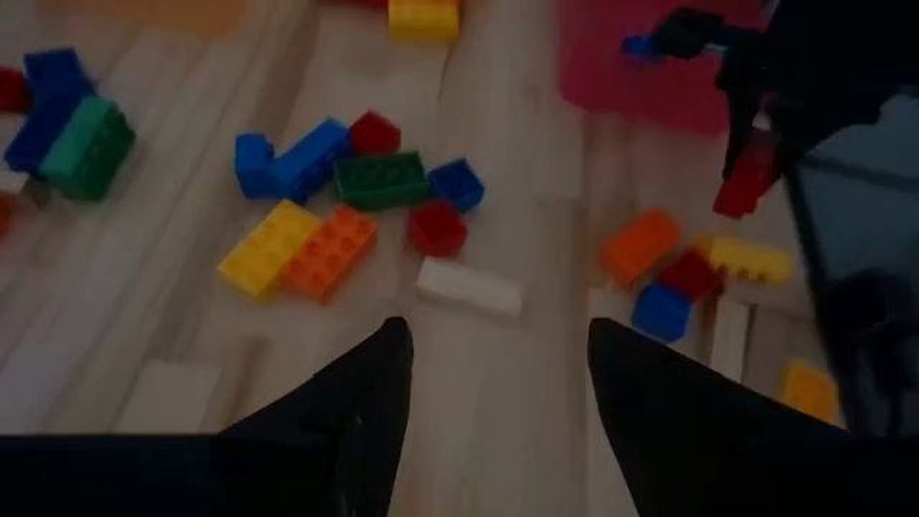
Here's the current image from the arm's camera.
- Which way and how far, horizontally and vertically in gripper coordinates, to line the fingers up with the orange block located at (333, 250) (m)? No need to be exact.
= left: 0.10 / down: 0.04
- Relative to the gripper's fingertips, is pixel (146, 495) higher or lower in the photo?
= Lower
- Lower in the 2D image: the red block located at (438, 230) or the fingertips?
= The fingertips
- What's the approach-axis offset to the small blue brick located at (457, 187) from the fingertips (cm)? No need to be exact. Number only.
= 25
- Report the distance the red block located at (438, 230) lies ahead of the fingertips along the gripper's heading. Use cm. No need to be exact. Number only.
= 21
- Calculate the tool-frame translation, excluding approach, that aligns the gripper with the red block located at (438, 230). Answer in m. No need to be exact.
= left: 0.03 / down: 0.03
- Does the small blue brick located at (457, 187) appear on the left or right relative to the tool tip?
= left
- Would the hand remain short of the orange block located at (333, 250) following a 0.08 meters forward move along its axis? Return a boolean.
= True
